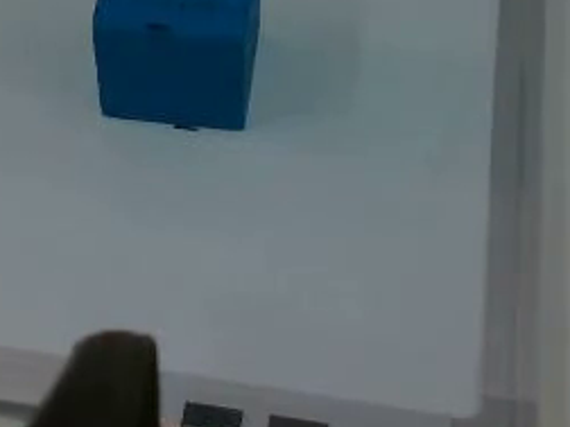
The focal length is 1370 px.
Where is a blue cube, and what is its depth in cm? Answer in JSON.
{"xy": [177, 14], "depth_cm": 43.2}
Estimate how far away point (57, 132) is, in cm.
46.9
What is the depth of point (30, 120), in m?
0.472
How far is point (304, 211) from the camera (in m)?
0.447
